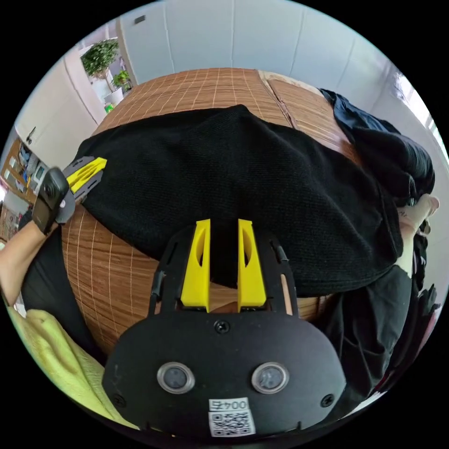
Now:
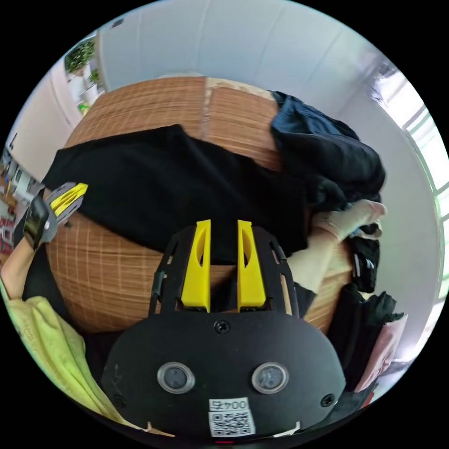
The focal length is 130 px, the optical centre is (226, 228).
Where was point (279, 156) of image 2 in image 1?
[357, 152]
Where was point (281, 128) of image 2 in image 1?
[347, 123]
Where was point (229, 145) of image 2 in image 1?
[315, 132]
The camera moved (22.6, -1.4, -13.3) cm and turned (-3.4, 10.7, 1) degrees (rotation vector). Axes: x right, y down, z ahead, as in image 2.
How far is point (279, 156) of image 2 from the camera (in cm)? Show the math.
Same point in image 1: (357, 152)
Lens distortion: too large to triangulate
Depth: about 51.6 cm
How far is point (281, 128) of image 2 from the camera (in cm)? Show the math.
Same point in image 1: (347, 123)
Lens distortion: too large to triangulate
Depth: about 54.6 cm
